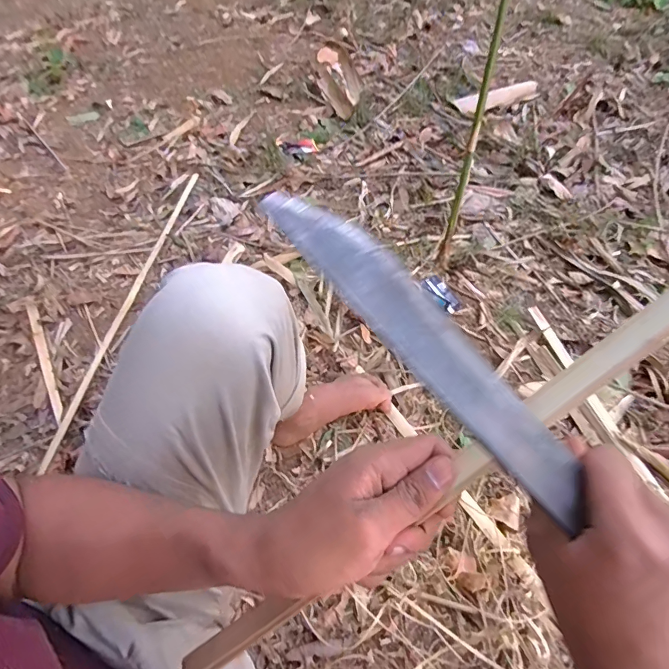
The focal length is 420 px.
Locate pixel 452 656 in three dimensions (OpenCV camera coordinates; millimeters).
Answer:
(154, 419, 549)

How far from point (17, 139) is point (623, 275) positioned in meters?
1.72

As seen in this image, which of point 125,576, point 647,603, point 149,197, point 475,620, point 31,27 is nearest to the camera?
point 647,603

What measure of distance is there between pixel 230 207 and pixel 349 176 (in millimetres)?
368

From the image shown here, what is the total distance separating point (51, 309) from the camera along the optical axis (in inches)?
32.58

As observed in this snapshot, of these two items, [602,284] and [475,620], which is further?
[602,284]

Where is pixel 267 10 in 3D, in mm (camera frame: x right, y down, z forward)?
(-308, -1486, 1934)

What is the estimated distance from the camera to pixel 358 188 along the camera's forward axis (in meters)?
1.17

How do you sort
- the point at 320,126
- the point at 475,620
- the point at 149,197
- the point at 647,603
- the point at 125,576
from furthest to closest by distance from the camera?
the point at 320,126
the point at 149,197
the point at 475,620
the point at 125,576
the point at 647,603

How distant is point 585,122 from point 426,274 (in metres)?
0.98

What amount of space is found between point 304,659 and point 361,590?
0.11 metres

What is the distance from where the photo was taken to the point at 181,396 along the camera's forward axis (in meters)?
0.31

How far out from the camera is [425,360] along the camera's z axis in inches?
7.30

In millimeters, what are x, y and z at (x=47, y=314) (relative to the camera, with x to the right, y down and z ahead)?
(-558, -38, 821)

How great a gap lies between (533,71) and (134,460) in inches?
78.77

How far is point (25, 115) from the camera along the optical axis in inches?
54.94

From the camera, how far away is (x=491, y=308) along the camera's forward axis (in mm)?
895

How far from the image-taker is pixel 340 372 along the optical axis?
31.22 inches

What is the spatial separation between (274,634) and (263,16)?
89.97 inches

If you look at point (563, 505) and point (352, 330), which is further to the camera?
point (352, 330)

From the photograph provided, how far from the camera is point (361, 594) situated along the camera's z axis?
0.58m

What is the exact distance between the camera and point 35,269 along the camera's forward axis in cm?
89.8

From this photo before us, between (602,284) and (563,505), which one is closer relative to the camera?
(563,505)
